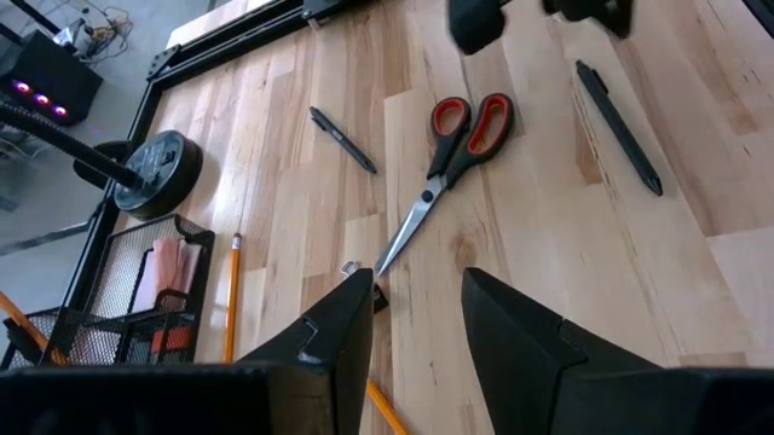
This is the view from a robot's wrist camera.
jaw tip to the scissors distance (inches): 10.1
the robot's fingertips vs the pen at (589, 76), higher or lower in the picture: lower
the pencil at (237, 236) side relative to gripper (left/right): left
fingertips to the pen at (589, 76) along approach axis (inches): 10.4
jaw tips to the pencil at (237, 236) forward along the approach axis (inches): 11.6
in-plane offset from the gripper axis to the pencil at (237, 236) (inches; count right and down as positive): -6.9, 4.1
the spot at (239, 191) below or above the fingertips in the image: above
